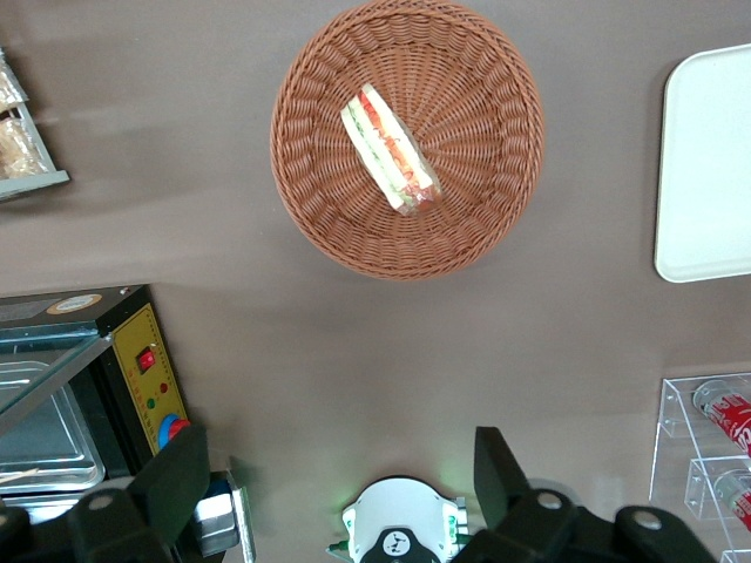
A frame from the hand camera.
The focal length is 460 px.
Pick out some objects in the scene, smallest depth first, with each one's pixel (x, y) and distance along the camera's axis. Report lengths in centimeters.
- wrapped sandwich: [385, 146], 45.2 cm
- round wicker basket: [469, 100], 50.5 cm
- white display rack: [11, 188], 52.5 cm
- white rectangular tray: [703, 231], 56.0 cm
- white display rack: [691, 452], 68.3 cm

